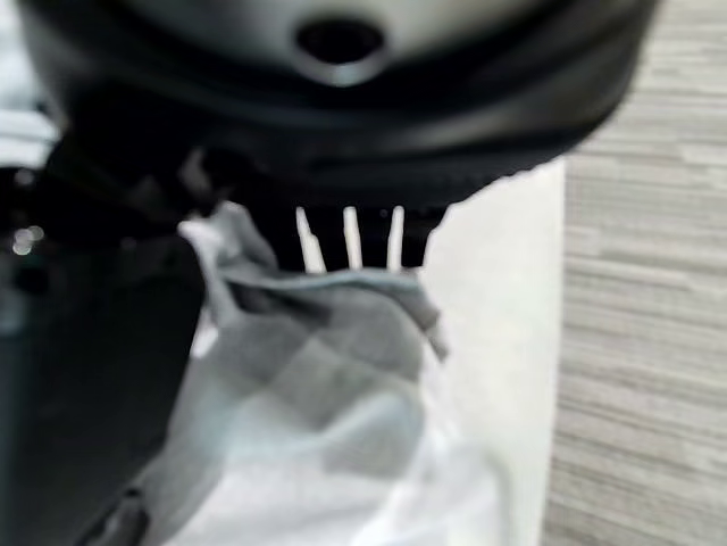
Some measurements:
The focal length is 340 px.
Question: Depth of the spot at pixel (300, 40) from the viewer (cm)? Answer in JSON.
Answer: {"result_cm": 4.4}

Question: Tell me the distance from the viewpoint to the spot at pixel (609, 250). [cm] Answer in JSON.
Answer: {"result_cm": 62.5}

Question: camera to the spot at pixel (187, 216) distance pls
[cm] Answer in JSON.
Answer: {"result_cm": 6.7}

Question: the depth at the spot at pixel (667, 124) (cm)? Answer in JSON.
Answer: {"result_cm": 78.9}

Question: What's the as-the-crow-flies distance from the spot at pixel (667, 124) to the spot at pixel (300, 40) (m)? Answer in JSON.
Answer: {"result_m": 1.087}

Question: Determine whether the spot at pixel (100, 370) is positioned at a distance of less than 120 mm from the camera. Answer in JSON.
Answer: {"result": true}

